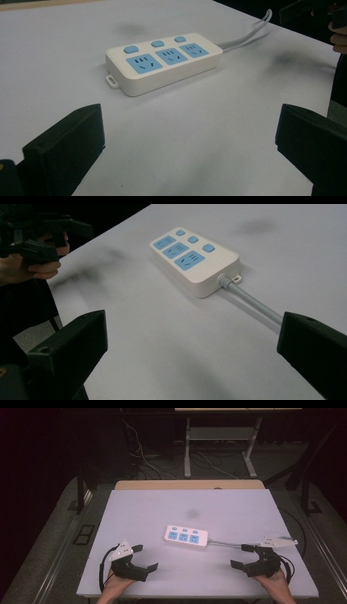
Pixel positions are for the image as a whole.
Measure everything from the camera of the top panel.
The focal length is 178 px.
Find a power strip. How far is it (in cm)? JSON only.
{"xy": [164, 63], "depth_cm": 22.7}
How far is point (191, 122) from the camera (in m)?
0.20
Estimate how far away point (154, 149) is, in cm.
17.0
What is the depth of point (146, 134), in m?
0.18
